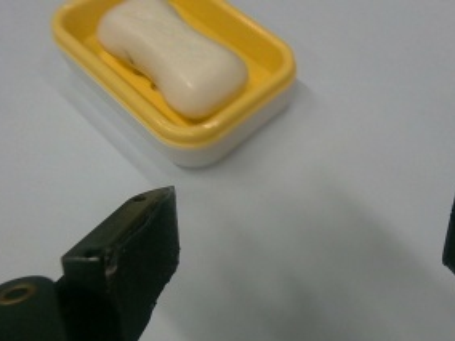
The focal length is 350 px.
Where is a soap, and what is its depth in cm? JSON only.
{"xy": [196, 71], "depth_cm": 18.1}
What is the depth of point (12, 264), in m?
0.169
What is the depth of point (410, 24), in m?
0.283
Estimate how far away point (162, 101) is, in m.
0.203
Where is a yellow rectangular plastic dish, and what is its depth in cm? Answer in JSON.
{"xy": [197, 140], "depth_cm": 17.1}
